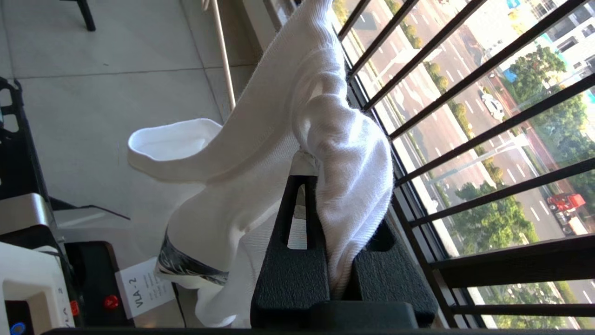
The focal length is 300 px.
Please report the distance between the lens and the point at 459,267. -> 828 millimetres or so.
